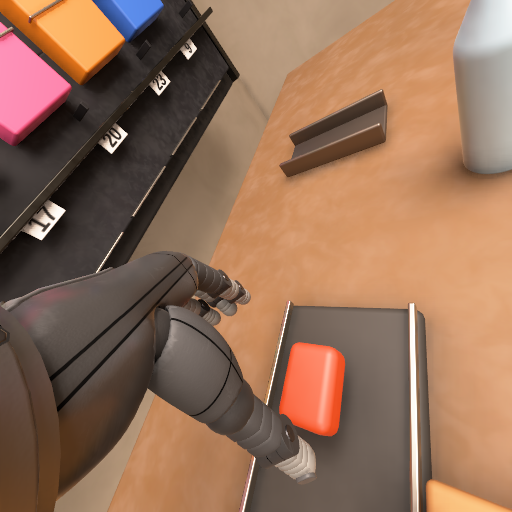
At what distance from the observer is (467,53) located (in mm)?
189

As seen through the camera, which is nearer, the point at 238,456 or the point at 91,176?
the point at 238,456

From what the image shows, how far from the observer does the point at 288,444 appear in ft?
0.30

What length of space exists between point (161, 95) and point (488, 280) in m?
1.06

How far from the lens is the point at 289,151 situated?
54.5 centimetres

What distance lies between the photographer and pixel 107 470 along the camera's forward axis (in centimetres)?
126.3

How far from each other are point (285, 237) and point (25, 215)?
0.56 metres

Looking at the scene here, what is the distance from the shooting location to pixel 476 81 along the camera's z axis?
0.20 metres

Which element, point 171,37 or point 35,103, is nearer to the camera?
point 35,103

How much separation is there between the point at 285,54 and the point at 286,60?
0.149 feet

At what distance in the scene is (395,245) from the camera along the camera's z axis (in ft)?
0.92

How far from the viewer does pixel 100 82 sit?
736mm

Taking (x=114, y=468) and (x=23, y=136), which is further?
(x=114, y=468)

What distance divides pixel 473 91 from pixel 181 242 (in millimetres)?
1685

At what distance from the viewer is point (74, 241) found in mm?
646

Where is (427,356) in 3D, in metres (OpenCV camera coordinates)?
(0.146, 0.085, 0.210)

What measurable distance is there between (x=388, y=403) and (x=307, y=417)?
0.07 metres

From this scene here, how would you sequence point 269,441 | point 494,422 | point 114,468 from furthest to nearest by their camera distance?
point 114,468 > point 494,422 > point 269,441

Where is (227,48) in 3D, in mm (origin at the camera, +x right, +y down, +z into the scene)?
(-259, -1885, 2241)

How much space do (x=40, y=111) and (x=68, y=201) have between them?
0.20 m

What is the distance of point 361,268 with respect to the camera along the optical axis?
0.29 meters

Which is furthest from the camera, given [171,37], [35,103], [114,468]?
[114,468]

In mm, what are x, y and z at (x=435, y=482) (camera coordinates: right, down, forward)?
(90, 113, 123)
